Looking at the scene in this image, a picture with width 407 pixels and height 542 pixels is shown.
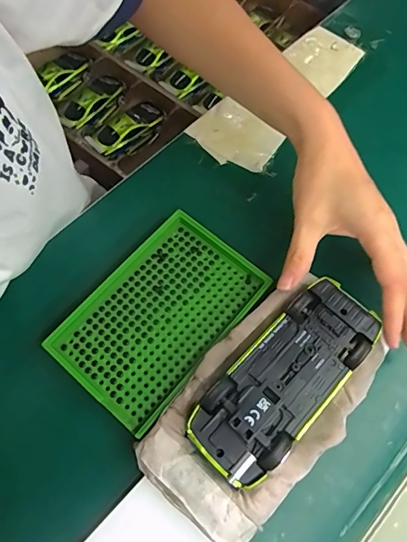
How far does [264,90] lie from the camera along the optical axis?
30.3 centimetres

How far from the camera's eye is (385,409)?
0.300 m

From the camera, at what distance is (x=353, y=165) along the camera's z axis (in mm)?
284

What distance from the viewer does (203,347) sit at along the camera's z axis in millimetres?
307

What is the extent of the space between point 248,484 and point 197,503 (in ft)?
0.115

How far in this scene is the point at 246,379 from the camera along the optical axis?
0.847 feet

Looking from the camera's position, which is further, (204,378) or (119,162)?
(119,162)

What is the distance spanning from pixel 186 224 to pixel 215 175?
6.5 centimetres

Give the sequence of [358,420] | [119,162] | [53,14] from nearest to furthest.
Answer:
[53,14]
[358,420]
[119,162]

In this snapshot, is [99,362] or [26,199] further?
[99,362]

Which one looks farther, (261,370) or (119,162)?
(119,162)

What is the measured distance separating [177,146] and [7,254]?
19.1cm

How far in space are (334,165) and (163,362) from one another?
172 millimetres

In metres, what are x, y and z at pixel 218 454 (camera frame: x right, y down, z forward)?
(0.008, 0.101, 0.246)

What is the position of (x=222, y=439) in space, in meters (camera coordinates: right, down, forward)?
(0.011, 0.094, 0.249)

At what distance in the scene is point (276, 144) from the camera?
0.383 meters

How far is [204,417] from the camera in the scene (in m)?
0.253

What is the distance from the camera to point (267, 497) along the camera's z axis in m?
0.251

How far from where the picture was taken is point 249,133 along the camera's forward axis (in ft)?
1.287

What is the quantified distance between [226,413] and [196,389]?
29mm

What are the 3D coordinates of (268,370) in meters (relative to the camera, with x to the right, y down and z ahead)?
(0.038, 0.058, 0.260)

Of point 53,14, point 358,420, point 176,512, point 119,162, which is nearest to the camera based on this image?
point 53,14

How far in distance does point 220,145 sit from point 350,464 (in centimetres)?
26.6
